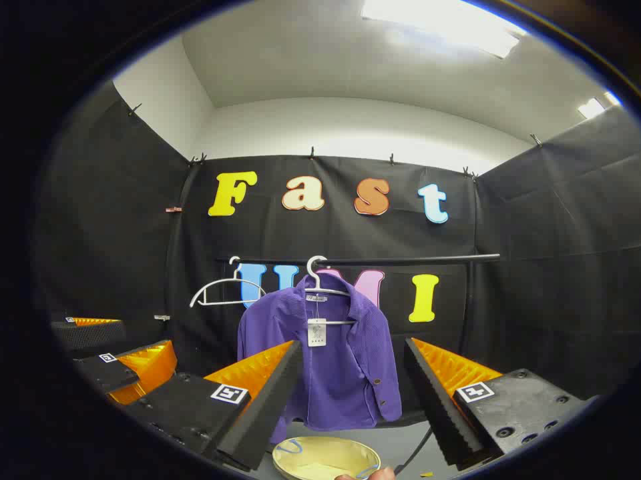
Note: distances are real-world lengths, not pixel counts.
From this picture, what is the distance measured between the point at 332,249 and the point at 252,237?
0.42m

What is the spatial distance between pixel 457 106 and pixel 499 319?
2024 mm

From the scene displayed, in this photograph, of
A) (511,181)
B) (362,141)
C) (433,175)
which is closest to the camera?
(511,181)

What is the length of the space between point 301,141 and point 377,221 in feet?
3.08

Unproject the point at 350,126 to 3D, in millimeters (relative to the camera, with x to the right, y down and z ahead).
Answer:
(199, -1024, 1463)

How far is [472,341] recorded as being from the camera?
835mm

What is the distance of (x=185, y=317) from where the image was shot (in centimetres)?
98.4

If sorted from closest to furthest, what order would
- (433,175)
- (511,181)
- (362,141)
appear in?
(511,181) → (433,175) → (362,141)

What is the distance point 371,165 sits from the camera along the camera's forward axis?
1178 mm

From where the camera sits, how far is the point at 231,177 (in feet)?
3.84

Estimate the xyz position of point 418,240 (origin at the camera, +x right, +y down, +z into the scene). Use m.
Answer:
(0.525, 0.000, 1.059)

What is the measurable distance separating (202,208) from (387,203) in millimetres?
1070

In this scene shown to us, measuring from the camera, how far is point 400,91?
4.326ft

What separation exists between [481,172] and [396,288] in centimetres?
118.2

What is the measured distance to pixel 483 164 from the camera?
52.46 inches

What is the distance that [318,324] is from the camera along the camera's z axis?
1.688 ft

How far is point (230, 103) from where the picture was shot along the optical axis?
1.62 m

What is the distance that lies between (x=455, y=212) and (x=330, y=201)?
0.75 meters

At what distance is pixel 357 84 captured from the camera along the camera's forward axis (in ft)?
4.33

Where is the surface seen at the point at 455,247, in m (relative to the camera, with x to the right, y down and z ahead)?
(0.760, 0.042, 1.036)

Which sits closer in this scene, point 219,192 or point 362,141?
point 219,192
